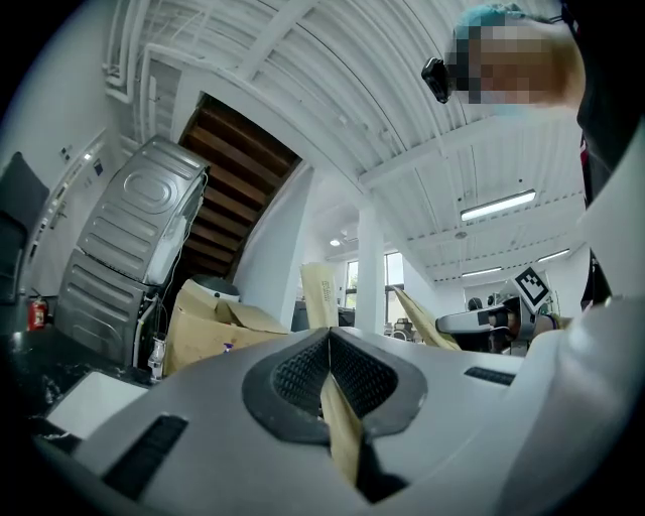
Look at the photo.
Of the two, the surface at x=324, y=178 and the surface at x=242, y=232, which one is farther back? The surface at x=242, y=232
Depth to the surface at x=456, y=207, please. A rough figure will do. 167 centimeters
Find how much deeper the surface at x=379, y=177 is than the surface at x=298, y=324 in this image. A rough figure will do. 41 centimeters
